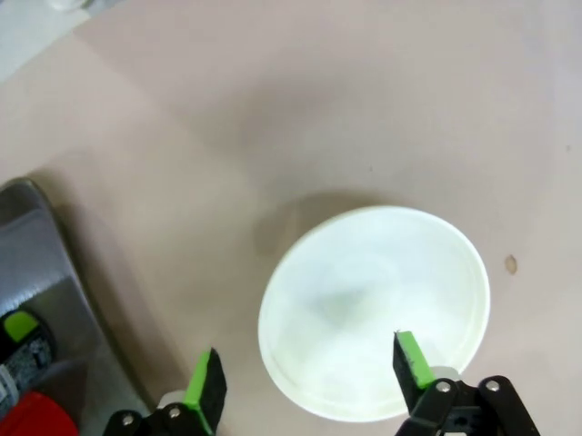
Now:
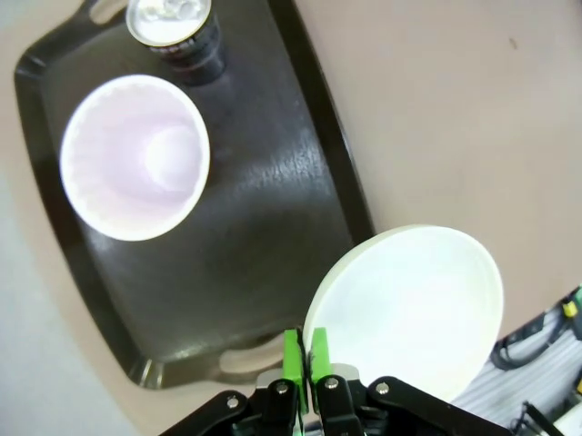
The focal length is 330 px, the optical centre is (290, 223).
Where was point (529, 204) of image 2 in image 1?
out of view
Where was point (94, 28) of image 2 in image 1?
out of view
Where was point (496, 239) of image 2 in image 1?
out of view
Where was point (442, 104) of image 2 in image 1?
hidden
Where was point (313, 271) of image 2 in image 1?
out of view
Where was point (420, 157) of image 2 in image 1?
out of view
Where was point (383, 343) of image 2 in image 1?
out of view
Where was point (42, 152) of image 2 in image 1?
out of view
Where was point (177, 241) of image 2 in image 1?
out of view
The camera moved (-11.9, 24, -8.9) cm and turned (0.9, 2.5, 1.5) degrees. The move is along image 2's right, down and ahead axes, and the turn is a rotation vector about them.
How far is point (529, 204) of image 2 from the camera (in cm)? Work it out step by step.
Match in image 1: out of view, so can't triangulate
Depth ~ 32.1 cm
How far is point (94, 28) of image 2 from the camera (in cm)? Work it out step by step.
Match in image 1: out of view, so can't triangulate
Depth ~ 24.4 cm
